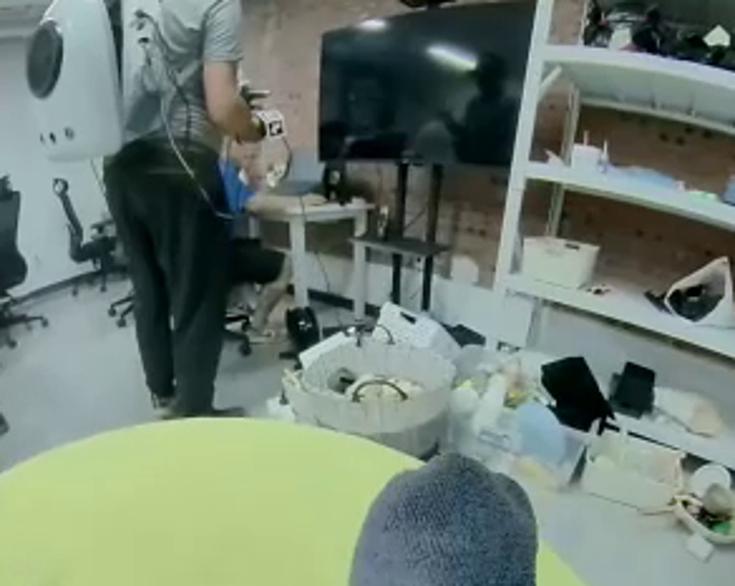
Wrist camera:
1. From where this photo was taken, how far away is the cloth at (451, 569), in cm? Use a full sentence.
Relative to the camera, the cloth at (451, 569) sits at a depth of 7.0 centimetres.
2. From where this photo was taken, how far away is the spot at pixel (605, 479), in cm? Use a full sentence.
Relative to the camera, the spot at pixel (605, 479) sits at a depth of 104.4 centimetres.
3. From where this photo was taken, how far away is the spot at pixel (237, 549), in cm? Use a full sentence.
Relative to the camera, the spot at pixel (237, 549) sits at a depth of 21.5 centimetres.
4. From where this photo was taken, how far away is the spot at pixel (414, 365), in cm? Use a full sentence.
Relative to the camera, the spot at pixel (414, 365) sits at a depth of 130.0 centimetres.
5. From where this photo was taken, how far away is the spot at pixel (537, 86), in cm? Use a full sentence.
Relative to the camera, the spot at pixel (537, 86) sits at a depth of 133.7 centimetres.
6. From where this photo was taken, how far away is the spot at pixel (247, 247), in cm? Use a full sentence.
Relative to the camera, the spot at pixel (247, 247) sits at a depth of 238.6 centimetres.
